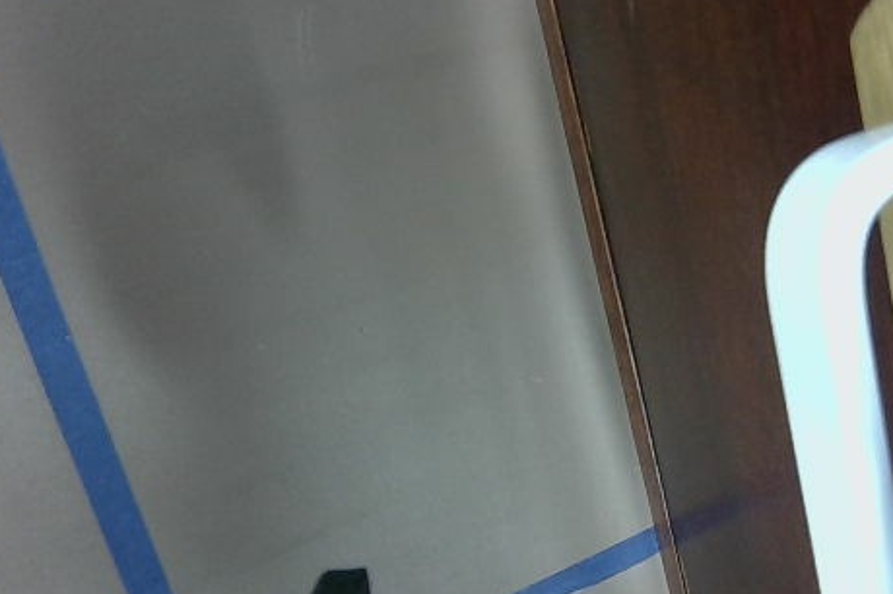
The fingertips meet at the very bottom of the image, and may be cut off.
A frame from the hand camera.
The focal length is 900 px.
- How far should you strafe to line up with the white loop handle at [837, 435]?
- Looks like 0.025 metres right.
